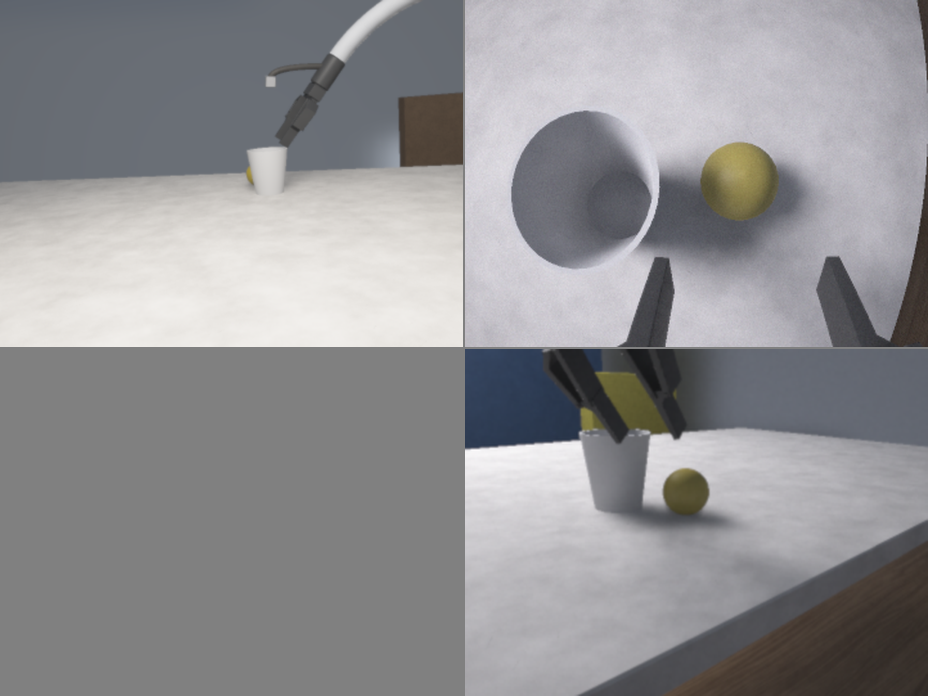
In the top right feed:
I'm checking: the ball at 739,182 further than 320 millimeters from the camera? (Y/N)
N
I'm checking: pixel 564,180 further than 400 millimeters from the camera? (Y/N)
N
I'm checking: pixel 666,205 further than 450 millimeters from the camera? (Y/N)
N
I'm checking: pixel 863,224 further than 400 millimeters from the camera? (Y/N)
N
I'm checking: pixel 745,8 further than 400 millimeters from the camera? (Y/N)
N
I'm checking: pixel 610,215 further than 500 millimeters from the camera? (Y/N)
N
